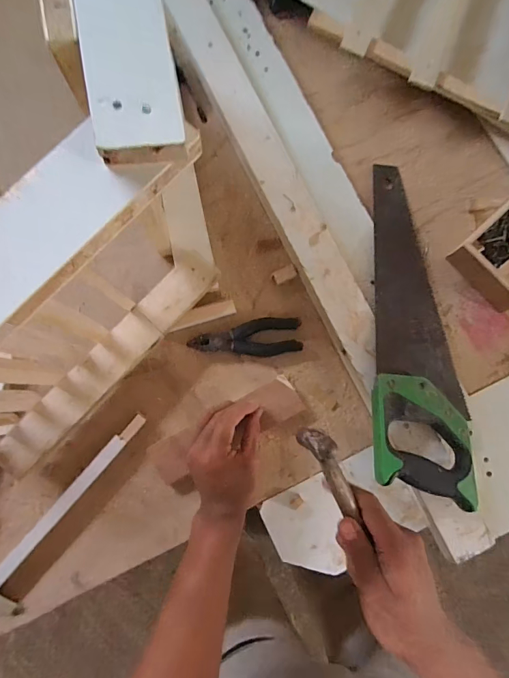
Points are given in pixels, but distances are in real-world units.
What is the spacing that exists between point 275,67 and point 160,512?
621mm

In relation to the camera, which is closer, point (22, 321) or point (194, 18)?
point (22, 321)

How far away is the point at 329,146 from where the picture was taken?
528 millimetres

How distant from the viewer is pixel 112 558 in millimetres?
492

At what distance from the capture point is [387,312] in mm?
480

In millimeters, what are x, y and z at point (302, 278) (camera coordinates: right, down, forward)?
(64, -80, 516)

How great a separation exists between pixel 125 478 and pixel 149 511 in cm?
5.2

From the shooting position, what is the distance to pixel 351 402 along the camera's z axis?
51.3cm

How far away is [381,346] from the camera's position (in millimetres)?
477

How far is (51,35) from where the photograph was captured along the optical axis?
0.202 meters

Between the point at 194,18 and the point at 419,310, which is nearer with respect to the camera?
the point at 419,310

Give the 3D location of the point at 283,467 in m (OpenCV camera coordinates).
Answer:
(0.037, 0.164, 0.498)

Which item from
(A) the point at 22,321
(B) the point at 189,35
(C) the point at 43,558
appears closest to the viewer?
(A) the point at 22,321

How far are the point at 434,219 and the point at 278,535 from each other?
46.9 cm

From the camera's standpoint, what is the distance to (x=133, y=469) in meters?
0.496

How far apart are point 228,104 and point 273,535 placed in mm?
561

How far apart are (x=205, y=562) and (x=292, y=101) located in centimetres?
58.5

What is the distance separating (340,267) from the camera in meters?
0.492

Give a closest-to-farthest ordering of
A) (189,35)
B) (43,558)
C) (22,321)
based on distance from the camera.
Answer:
1. (22,321)
2. (43,558)
3. (189,35)

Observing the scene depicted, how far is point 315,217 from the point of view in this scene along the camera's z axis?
19.68 inches

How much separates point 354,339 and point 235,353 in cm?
15.3

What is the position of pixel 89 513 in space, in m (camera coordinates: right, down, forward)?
(-0.207, 0.219, 0.488)
